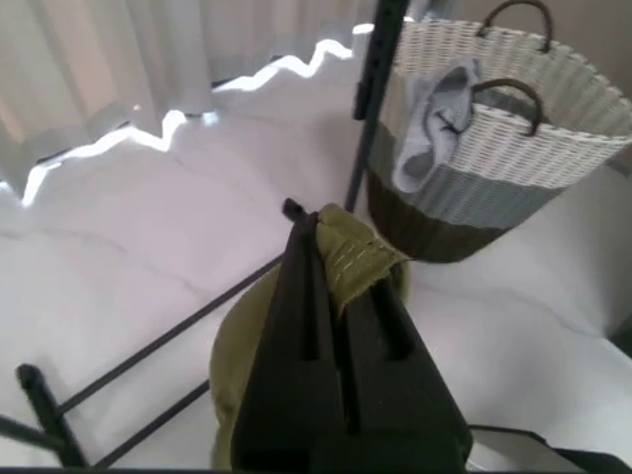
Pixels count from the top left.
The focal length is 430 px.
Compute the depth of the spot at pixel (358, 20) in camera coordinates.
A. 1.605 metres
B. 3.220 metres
A. 1.605 metres
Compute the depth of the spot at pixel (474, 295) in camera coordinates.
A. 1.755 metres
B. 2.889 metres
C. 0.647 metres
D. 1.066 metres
D. 1.066 metres
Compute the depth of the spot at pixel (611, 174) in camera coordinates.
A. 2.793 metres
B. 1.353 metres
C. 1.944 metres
B. 1.353 metres
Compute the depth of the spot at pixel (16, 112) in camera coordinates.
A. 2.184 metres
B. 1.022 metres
B. 1.022 metres
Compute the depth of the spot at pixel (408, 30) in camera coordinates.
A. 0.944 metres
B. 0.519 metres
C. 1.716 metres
A. 0.944 metres
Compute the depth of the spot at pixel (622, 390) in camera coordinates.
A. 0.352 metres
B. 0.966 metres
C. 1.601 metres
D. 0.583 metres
B. 0.966 metres
